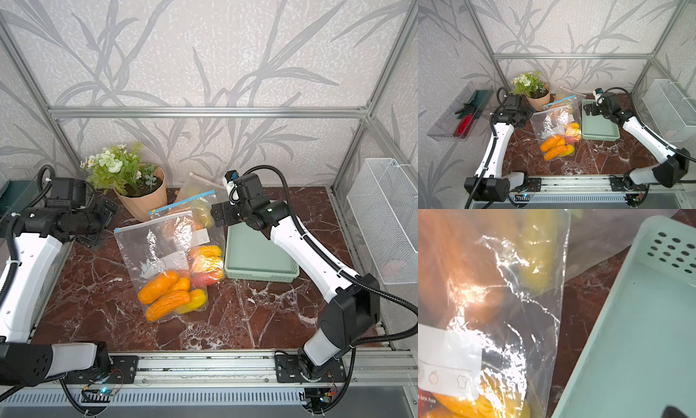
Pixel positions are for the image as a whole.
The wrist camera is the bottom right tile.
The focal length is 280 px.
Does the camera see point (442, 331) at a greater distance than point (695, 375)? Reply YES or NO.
NO
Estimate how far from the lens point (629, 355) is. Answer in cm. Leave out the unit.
35.6
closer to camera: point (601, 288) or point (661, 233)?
point (661, 233)
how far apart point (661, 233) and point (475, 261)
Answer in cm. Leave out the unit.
20.8
